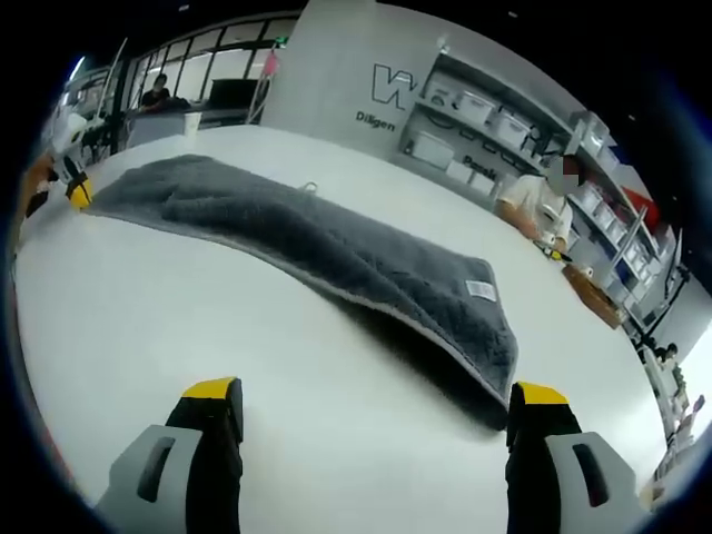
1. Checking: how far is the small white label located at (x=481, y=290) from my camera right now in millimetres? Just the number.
318
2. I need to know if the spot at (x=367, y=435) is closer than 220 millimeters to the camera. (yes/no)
yes
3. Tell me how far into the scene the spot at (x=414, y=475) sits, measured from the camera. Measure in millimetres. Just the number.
116
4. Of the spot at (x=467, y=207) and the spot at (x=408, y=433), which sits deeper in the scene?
spot at (x=467, y=207)
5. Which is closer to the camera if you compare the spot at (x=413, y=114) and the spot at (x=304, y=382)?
spot at (x=304, y=382)
